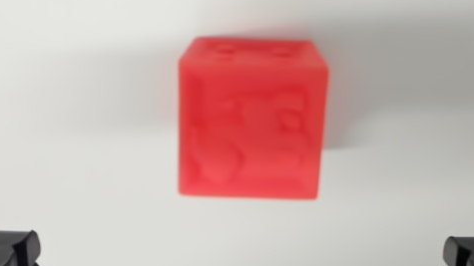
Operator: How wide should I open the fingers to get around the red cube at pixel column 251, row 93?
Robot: About 5.3 centimeters.
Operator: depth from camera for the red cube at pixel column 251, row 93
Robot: About 18.4 centimeters.
